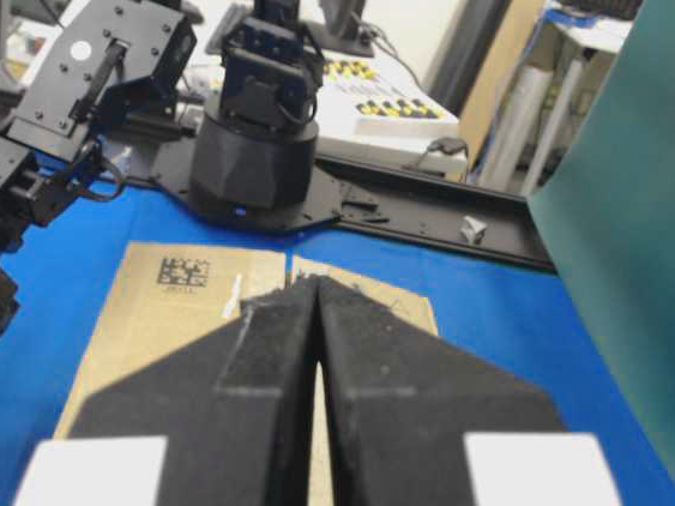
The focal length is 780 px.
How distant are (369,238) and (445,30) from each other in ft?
7.832

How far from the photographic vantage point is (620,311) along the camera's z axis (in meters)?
0.752

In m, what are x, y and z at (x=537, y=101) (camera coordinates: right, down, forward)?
(0.744, -0.564, 2.930)

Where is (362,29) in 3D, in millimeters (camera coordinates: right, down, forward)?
(55, -492, 1727)

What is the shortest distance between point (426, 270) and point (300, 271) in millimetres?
327

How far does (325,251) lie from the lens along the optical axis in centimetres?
79.1

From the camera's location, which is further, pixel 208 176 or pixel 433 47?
pixel 433 47

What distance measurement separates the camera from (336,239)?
82.1 cm

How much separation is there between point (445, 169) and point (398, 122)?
0.108 m

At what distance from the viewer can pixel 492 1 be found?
2733 millimetres

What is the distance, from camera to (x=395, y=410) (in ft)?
0.242

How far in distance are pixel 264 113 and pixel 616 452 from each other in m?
0.430

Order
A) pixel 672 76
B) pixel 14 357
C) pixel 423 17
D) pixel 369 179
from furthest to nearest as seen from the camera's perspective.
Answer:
pixel 423 17
pixel 369 179
pixel 672 76
pixel 14 357

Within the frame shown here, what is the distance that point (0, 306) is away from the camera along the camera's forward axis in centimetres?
38.9

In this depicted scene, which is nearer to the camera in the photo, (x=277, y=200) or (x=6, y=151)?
(x=6, y=151)

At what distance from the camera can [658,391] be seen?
0.662m

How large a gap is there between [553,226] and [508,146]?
216.1 centimetres

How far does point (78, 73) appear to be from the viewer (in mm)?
428

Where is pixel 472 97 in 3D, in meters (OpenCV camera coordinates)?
(0.503, -0.577, 2.924)

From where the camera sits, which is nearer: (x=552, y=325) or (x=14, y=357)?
(x=14, y=357)

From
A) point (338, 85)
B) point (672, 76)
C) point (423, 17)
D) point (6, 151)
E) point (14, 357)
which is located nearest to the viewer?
point (6, 151)

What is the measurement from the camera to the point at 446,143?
4.209 feet

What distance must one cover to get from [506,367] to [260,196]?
292 mm
